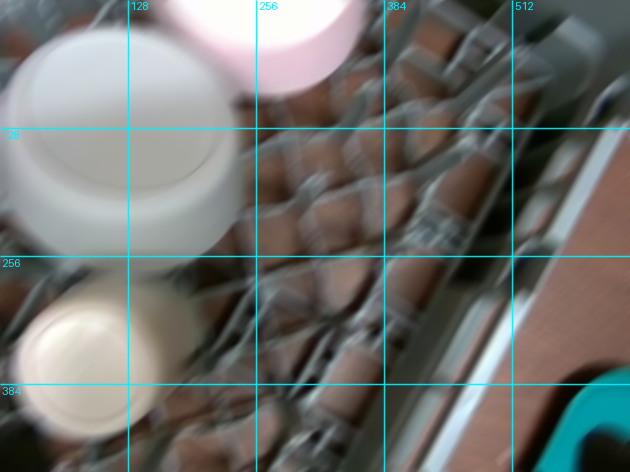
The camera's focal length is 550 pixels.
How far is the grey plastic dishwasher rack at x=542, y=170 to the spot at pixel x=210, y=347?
21.3 cm
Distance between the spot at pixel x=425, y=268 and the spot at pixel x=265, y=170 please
11.6 cm
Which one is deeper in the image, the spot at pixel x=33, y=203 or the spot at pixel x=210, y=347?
The spot at pixel x=210, y=347
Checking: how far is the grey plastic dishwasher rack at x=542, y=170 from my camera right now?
30.8 cm
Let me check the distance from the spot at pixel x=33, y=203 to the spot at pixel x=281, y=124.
15.3 cm
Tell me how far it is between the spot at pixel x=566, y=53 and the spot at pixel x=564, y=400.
21.7 cm
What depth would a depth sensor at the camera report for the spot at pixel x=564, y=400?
35.6 cm
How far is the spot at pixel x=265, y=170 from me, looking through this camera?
33.4 cm
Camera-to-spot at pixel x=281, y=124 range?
33.1 cm
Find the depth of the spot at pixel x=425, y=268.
34.1 cm
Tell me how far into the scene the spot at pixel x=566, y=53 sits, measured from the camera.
32.1 cm
